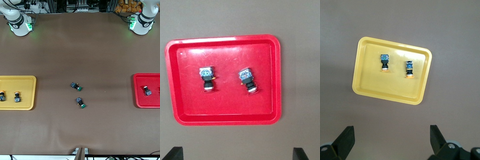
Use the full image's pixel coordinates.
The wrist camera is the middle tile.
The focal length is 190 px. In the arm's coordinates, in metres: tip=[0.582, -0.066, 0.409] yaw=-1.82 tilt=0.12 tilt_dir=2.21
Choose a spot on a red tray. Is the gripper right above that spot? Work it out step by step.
Red tray: pixel (224, 115)
Spot straight below the gripper: (256, 85)
Error right in the picture ≈ -0.104 m
Error up in the picture ≈ -0.100 m
Picture right, in the arm's axes = (cos(yaw), sin(yaw)) = (cos(-1.82), sin(-1.82)) = (-0.247, -0.969)
Picture up, in the arm's axes = (-sin(yaw), cos(yaw)) = (0.969, -0.247)
Move = error right × picture right + error up × picture up = -0.104 × (-0.247, -0.969) + (-0.100) × (0.969, -0.247) = (-0.071, 0.125) m
New position = tip + move = (0.582, -0.066) + (-0.071, 0.125) = (0.511, 0.059) m
Length of the move = √((-0.071)² + 0.125²) = 0.144 m
Lined up (within 0.02 m)? 0.144 ≥ 0.02, so no
